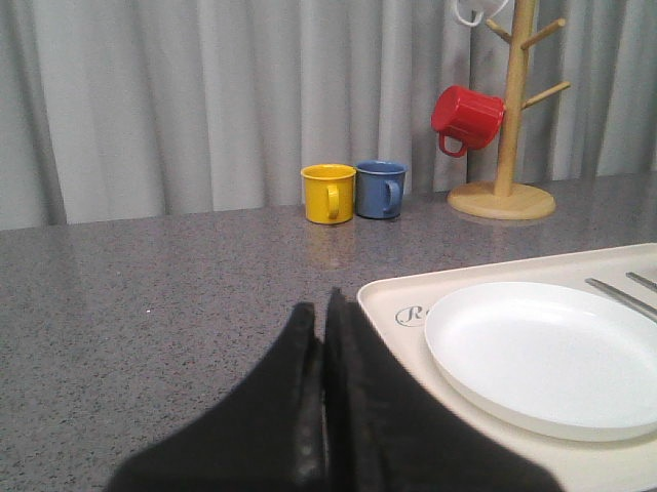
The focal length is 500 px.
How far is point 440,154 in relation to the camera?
0.82 metres

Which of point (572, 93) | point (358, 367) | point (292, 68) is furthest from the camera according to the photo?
point (572, 93)

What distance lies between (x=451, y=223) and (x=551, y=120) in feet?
1.02

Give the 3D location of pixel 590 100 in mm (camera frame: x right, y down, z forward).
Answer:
(439, -206, 853)

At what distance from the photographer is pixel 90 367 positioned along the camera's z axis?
0.40 m

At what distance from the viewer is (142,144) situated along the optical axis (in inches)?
27.42

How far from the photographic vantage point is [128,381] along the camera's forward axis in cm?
38.3

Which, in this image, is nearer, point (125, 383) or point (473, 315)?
point (125, 383)

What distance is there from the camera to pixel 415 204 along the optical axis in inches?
30.57

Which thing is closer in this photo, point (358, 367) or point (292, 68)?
point (358, 367)

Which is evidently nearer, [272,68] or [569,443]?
[569,443]

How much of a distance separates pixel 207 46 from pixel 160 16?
7.1 cm

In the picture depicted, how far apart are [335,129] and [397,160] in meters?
0.11

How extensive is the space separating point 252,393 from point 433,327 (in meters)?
0.36

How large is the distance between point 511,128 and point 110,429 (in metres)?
0.61

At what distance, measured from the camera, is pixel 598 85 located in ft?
2.77

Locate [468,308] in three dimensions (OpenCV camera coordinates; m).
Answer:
(0.125, 0.077, 0.455)

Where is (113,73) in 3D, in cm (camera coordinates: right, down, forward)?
(-28.1, -19.5, 65.9)

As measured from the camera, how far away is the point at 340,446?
8.3cm

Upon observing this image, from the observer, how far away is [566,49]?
800mm

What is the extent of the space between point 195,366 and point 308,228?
1.036ft

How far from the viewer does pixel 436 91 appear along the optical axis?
0.79m

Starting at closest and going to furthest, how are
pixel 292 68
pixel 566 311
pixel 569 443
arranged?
1. pixel 569 443
2. pixel 566 311
3. pixel 292 68
